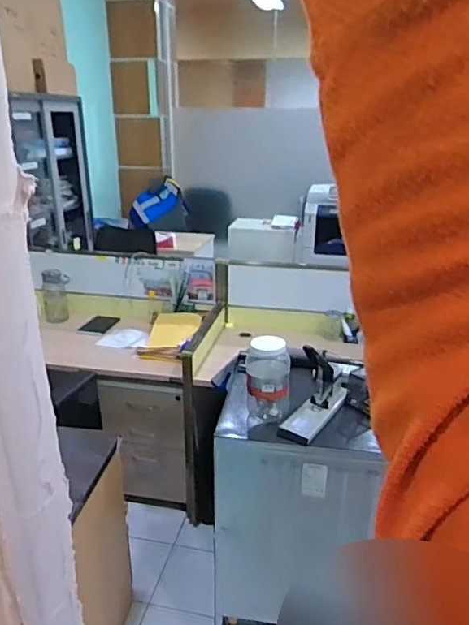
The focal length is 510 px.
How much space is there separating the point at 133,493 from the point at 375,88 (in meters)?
2.344

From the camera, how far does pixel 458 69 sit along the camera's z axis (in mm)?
170

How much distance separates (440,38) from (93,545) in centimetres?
155.8

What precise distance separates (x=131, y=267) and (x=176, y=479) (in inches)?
40.28

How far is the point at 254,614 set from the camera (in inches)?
54.55

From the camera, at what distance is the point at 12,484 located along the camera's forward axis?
0.245 metres

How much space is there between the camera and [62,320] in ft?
8.301

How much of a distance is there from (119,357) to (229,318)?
575mm

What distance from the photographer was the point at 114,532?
155.9cm

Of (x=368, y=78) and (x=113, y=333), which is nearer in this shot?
(x=368, y=78)

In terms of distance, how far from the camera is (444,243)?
0.620 feet

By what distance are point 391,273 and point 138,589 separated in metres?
1.999

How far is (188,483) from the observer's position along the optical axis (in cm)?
211.0

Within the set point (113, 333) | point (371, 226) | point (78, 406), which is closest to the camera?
point (371, 226)

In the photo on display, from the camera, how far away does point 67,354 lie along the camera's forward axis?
222.8cm

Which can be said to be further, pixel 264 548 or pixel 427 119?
pixel 264 548

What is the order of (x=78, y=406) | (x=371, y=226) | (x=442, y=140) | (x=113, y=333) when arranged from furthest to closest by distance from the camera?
1. (x=113, y=333)
2. (x=78, y=406)
3. (x=371, y=226)
4. (x=442, y=140)

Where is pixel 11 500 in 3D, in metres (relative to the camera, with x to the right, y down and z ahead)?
(-0.110, 0.093, 0.245)

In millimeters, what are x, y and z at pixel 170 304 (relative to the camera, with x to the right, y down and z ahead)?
(-307, -34, 2457)

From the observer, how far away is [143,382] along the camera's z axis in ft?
6.850

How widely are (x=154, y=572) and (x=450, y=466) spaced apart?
2.007 m

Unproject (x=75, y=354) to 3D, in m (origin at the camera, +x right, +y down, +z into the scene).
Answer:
(-0.692, 0.185, 2.226)

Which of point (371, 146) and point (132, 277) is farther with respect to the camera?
point (132, 277)
